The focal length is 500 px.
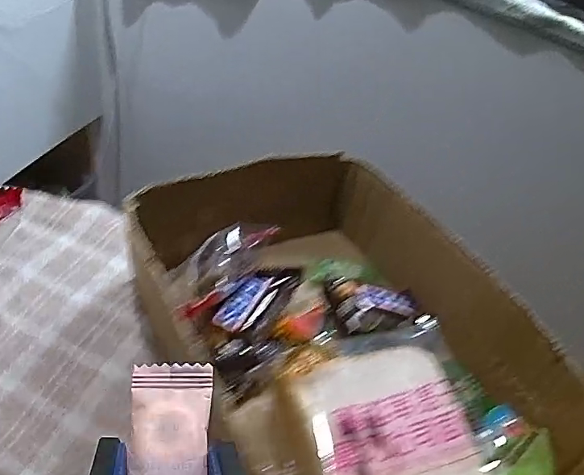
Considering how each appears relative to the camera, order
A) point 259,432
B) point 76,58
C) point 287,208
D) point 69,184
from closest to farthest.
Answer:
point 259,432 → point 287,208 → point 76,58 → point 69,184

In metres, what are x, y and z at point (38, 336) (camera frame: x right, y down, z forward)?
(-0.147, 0.056, 0.258)

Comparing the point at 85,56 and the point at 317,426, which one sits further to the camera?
the point at 85,56

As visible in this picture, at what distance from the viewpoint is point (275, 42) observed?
0.666 m

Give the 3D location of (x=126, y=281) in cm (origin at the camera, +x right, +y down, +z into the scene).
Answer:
(-10.6, 2.7, 30.7)

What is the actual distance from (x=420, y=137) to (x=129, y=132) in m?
0.480

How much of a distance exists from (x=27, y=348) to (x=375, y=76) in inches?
22.10

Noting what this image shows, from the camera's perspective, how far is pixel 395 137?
68.8cm

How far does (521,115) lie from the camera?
0.612m

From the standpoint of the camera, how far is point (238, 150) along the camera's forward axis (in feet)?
2.548

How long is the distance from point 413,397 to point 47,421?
18.0 centimetres

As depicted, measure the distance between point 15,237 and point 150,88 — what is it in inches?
19.61

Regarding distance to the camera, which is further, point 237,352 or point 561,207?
point 561,207

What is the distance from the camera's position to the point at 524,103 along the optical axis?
0.603 m

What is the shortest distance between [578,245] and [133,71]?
73.7cm

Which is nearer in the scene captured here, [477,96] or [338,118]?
[477,96]

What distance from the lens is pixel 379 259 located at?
341 millimetres

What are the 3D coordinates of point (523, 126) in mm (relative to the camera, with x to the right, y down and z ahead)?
(323, -160, 618)

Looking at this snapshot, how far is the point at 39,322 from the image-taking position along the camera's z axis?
26.7 cm

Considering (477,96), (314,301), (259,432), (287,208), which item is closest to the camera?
(259,432)

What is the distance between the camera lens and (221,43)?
0.689 meters

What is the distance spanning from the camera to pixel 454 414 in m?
0.207

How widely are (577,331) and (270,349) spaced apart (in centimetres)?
70.5
